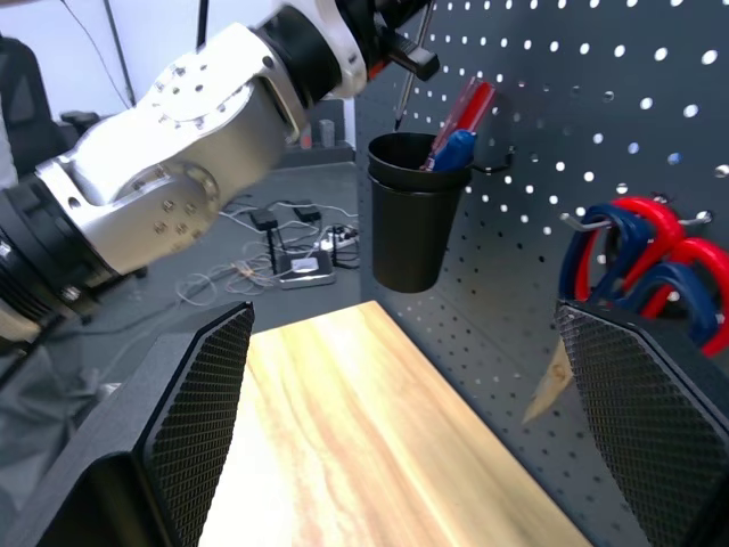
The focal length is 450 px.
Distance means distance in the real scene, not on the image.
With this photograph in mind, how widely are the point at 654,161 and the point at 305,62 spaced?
0.621 ft

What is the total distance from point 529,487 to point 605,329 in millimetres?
384

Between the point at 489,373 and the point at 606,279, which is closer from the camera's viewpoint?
the point at 606,279

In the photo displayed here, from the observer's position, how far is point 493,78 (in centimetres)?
33.7

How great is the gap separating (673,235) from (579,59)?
0.120m

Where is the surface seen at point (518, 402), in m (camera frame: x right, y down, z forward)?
(0.150, 0.122, 0.420)

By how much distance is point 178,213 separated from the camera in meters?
0.209

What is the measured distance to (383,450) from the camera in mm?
443

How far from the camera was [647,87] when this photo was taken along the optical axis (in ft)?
0.765

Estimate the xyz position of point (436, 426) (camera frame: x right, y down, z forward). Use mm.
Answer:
(82, 161, 467)

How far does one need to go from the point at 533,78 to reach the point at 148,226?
0.260 metres

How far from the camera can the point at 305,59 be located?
219 mm

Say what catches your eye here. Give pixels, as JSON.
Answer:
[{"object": "black cup", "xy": [416, 221]}]

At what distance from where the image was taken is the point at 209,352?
0.079 metres

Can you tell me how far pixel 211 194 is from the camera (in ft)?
0.705

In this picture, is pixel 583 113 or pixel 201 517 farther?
pixel 583 113

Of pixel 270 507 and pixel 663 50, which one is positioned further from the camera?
pixel 270 507

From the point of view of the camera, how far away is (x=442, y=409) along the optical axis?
1.596ft
